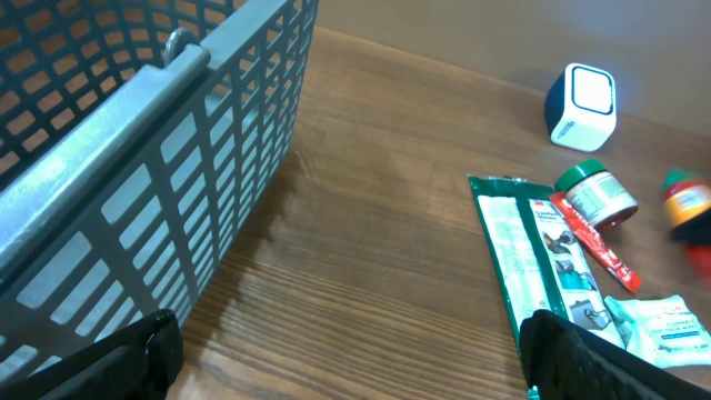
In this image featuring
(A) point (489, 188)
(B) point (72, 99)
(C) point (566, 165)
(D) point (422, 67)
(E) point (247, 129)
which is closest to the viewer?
(E) point (247, 129)

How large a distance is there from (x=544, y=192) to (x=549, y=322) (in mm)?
491

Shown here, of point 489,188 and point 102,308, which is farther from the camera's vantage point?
point 489,188

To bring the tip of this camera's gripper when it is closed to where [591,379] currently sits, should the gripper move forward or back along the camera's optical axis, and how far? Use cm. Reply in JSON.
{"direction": "back", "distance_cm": 2.3}

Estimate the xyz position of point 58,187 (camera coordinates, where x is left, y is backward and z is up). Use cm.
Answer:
(9.0, -10.8, 0.4)

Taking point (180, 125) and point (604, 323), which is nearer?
point (180, 125)

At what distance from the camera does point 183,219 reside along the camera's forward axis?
0.227m

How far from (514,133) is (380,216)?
1.010 feet

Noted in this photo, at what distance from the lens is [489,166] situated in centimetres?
54.5

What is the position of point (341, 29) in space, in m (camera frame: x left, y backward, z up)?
(0.029, -0.693, 0.331)

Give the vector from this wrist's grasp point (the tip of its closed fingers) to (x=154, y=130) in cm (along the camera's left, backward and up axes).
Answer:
(8.3, -5.4, 6.3)

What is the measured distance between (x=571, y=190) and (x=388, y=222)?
267 mm

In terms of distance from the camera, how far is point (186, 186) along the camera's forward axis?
0.682 ft

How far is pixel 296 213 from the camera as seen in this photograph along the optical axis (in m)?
0.434

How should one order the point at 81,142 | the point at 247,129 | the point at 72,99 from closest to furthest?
the point at 81,142
the point at 247,129
the point at 72,99

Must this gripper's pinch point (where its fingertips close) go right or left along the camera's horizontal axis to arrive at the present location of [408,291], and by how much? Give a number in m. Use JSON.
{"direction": "right", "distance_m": 0.058}

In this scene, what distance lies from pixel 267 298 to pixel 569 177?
1.439ft

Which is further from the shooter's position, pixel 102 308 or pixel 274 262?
pixel 274 262

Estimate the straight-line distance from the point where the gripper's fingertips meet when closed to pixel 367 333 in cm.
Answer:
28.9

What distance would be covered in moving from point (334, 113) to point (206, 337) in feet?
1.166

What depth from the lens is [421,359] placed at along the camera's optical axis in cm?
36.1

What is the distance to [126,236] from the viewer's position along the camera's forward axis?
0.545 feet

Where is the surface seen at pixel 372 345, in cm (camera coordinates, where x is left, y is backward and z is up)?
(-1.6, -36.0, -14.4)

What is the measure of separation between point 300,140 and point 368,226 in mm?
161

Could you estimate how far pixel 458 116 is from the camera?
604mm

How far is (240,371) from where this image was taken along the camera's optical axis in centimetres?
32.5

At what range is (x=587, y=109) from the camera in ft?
1.870
